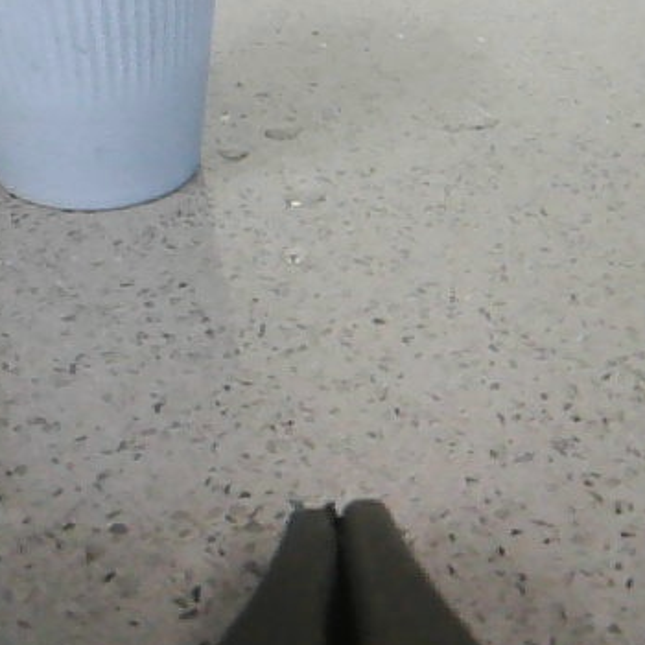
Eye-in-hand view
the cup horizontal side vs hand ... left
the cup distance from lens (centimeters) ... 19
the cup up/down from approach axis (gripper frame) (centimeters; positive means down) ... -7
